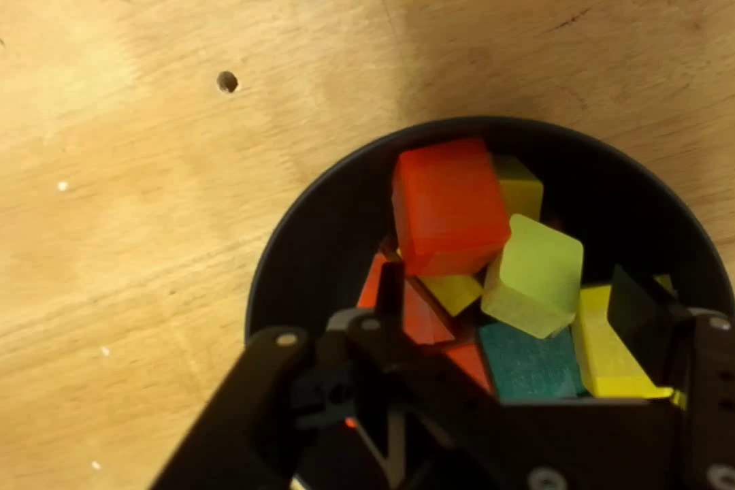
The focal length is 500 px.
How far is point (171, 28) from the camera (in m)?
0.23
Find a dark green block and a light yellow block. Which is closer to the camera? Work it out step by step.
Dark green block: at (533, 361), depth ≈ 20.8 cm
Light yellow block: at (540, 272), depth ≈ 17.4 cm
Compare the depths: 17.4 < 20.8
Answer: light yellow block
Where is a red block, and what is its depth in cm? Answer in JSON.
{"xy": [453, 205], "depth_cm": 16.9}
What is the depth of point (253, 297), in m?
0.18
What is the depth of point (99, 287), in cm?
26.1
